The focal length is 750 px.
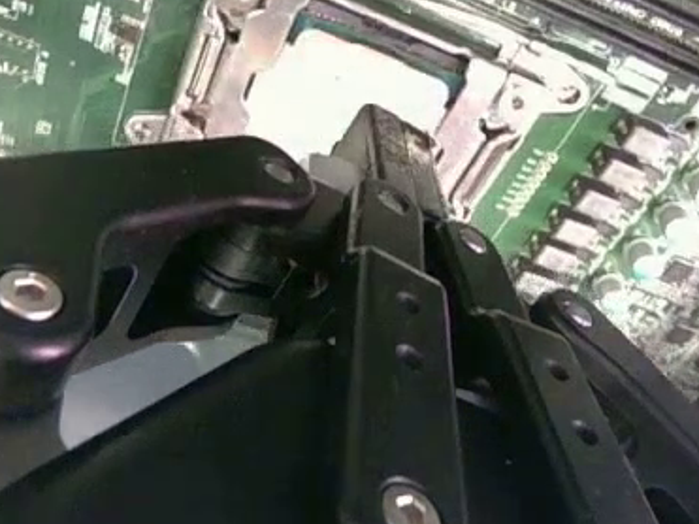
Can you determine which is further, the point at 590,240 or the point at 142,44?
the point at 590,240

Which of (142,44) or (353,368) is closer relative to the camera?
(353,368)

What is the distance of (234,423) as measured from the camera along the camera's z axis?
75 mm

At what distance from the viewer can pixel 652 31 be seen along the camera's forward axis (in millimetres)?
169

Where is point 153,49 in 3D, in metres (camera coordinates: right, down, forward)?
(-0.049, -0.053, 0.182)

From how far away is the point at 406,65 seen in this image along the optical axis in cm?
17.4

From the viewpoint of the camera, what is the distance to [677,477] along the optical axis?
0.100m

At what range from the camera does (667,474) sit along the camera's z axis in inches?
3.96

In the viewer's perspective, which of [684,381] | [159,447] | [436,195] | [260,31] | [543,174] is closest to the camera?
[159,447]

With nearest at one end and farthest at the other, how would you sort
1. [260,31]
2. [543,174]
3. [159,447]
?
1. [159,447]
2. [260,31]
3. [543,174]

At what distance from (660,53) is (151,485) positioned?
0.507 ft

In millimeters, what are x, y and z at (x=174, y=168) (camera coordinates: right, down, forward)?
(-23, -13, 98)

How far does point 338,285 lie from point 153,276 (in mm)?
24

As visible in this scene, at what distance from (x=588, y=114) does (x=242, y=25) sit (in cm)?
8.9

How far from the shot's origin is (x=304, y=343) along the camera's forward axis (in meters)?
0.089

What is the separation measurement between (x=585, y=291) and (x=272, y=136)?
0.105 metres

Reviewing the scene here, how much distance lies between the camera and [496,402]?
0.094m

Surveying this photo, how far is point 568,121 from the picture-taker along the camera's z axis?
18.8 cm

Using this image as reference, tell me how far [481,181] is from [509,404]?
114 millimetres

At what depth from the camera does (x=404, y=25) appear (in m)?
0.170

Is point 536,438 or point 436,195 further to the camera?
point 436,195

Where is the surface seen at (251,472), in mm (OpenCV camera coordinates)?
(-9, 19, 71)

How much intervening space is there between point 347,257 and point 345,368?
0.025 metres
